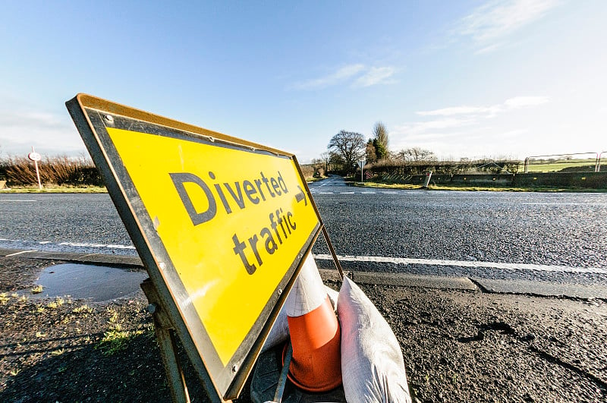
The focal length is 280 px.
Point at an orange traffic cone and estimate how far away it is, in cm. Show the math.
Position in the image: (313, 332)
Edge pixels: (306, 258), (319, 390)
Apparent size = sqrt((319 - 306)**2 + (390 - 258)**2) = 133 px
Real size ~ 61.1 cm
Distance from the camera = focal length * real size / apparent size = 280 * 61.1 / 133 = 128.6 cm
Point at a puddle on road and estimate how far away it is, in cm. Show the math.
Position in the image: (87, 281)
Edge pixels: (36, 281), (146, 277)
Apparent size = sqrt((146 - 36)**2 + (281 - 277)**2) = 110 px
Real size ~ 85.7 cm
Distance from the camera = focal length * real size / apparent size = 280 * 85.7 / 110 = 218.1 cm
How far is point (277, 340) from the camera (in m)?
1.464
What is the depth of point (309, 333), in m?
1.295
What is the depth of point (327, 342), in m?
1.315
